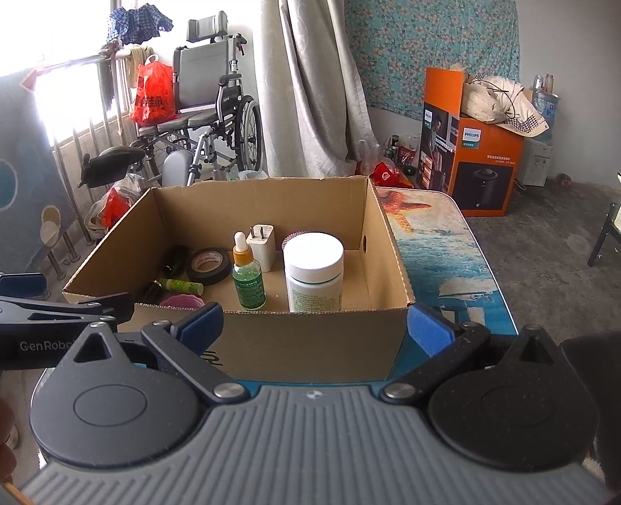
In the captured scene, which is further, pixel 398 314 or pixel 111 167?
pixel 111 167

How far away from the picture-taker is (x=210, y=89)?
1535 millimetres

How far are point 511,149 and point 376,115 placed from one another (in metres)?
0.968

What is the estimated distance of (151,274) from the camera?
14.42 inches

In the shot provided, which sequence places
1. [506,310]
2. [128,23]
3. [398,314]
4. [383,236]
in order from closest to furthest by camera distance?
[398,314], [383,236], [506,310], [128,23]

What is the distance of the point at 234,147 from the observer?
143.4cm

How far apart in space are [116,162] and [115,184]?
484mm

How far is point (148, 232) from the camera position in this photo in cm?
36.3

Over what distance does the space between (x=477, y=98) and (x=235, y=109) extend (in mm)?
1283

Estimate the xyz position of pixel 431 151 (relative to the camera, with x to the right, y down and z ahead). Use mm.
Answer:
(646, -489, 1490)

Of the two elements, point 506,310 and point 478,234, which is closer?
point 506,310

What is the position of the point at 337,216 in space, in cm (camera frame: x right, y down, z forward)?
(3.0, -3.2, 39.8)

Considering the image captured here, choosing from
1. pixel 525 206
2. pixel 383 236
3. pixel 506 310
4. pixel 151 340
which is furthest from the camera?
pixel 525 206

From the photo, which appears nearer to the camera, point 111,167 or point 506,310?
point 506,310

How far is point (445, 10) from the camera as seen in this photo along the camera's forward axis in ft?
4.444

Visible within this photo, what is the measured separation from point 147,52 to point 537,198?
119.74 inches

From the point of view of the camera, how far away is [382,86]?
1733mm

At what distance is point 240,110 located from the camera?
1432 mm

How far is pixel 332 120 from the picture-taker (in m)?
1.308

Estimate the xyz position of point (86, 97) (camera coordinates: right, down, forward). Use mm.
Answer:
(-1353, -838, 1162)

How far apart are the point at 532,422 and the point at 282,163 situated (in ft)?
4.713

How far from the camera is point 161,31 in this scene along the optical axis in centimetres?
115.8

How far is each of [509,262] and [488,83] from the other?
35.57 inches
